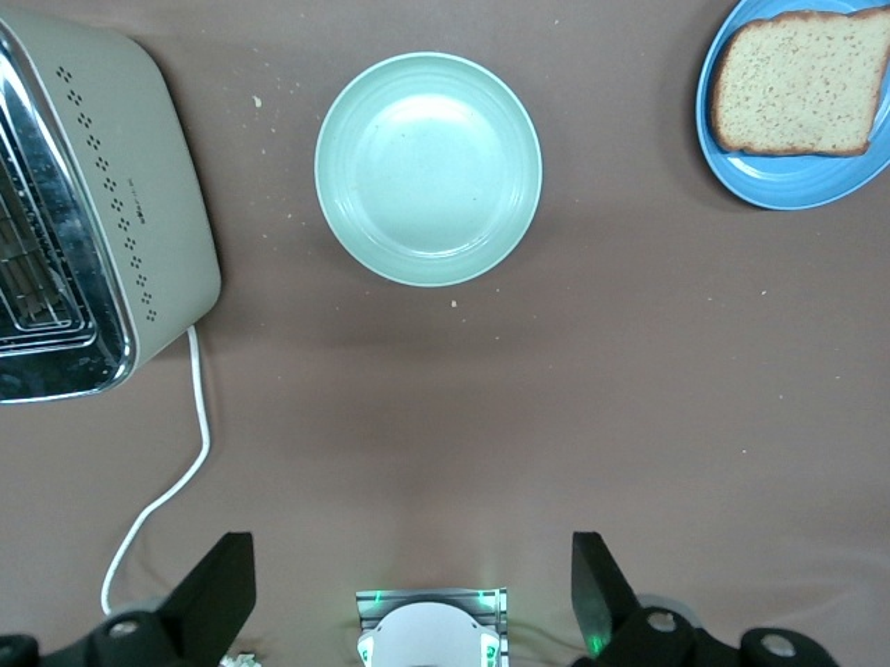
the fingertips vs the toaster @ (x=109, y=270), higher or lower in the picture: lower
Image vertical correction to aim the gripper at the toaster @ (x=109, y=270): up
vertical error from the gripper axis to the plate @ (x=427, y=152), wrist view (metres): 0.20 up
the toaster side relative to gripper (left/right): left
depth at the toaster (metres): 0.35
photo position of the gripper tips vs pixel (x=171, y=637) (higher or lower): higher
